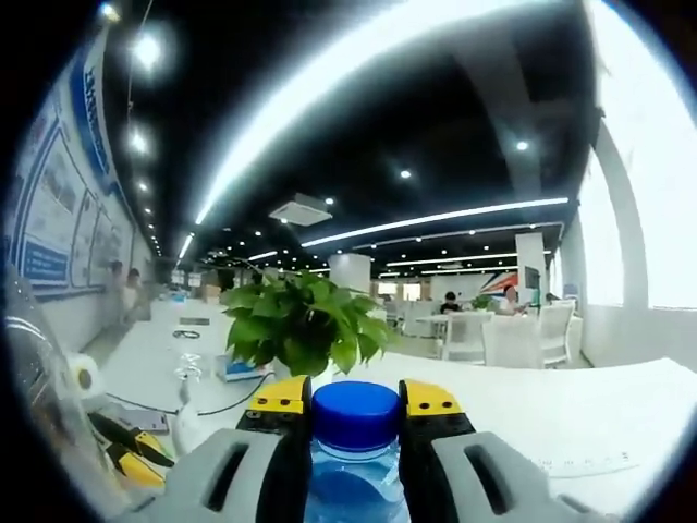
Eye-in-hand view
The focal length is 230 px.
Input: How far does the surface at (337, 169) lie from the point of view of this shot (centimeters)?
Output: It's about 298.4 cm away.
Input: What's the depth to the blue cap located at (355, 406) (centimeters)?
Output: I'd say 8.0 cm.
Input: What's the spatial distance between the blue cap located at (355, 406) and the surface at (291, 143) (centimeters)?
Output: Roughly 301.9 cm.
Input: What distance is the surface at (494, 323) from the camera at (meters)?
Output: Somewhere near 1.086 m.
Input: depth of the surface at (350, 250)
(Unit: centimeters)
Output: The surface at (350, 250) sits about 542.1 cm away.
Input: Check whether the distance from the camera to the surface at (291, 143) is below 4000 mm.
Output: yes
